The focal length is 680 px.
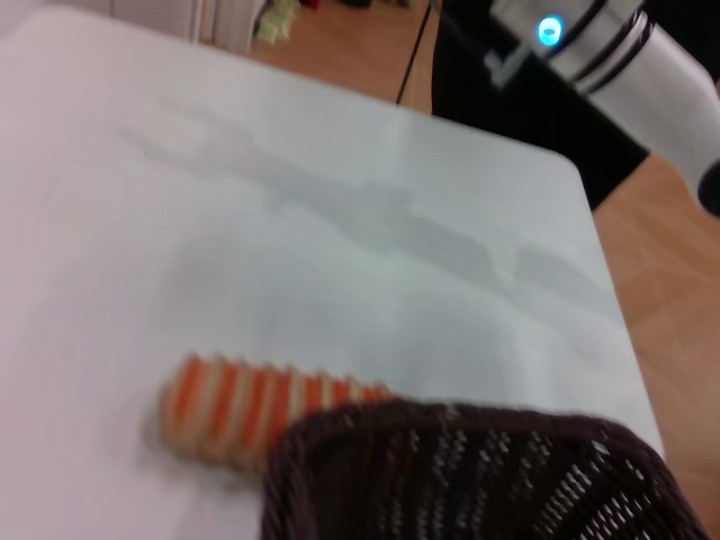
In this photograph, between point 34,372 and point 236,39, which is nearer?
point 34,372

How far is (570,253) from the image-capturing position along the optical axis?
67.5cm

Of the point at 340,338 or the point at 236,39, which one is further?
the point at 236,39

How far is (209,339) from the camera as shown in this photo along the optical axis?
1.533ft

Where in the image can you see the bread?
(252, 402)

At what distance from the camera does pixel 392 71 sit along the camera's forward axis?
237.0cm

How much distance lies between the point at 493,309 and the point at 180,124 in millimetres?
332

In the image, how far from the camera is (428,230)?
0.636 m

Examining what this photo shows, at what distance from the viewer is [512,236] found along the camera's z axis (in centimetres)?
66.8

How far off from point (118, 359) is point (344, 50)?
2127 mm

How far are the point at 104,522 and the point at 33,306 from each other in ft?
0.514

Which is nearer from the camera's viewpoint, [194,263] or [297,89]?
[194,263]

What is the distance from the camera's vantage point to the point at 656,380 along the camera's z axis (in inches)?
63.32

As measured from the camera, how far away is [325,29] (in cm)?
246.0

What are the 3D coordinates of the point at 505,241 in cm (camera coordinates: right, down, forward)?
(14.7, -3.1, 66.0)

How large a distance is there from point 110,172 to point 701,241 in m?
2.032

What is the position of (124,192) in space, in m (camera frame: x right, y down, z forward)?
(-0.181, -0.064, 0.548)

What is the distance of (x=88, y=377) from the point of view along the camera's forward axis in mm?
419
